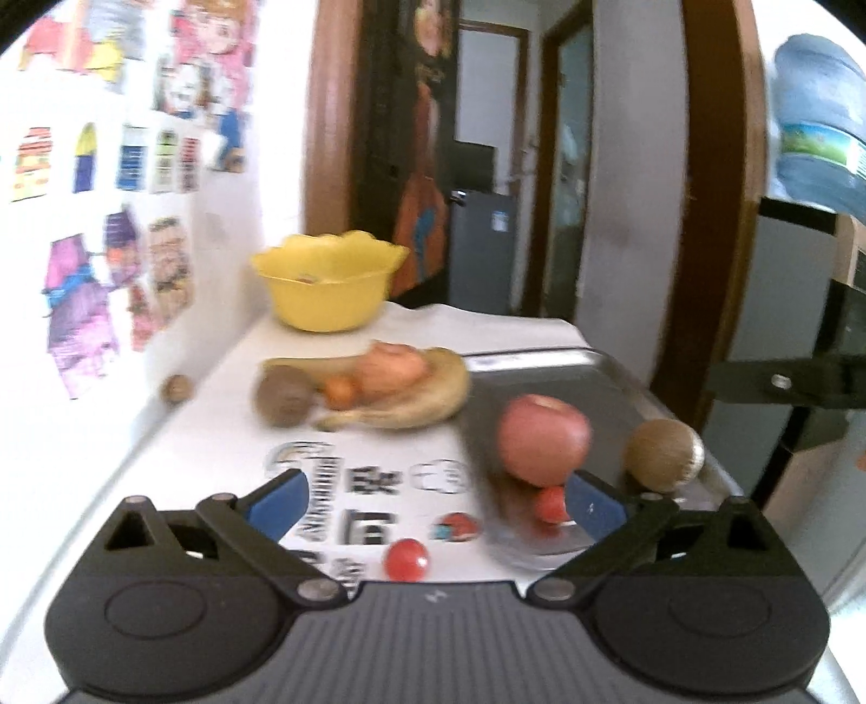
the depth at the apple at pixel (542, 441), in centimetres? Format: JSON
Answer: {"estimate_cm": 25.9}
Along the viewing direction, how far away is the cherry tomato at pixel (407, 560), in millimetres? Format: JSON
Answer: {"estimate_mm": 199}
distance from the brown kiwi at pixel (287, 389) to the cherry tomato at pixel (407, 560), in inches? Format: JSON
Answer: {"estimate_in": 7.2}
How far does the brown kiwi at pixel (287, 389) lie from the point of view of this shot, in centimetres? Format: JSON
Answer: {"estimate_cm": 31.8}
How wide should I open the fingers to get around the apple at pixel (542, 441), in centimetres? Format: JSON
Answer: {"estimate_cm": 6.7}
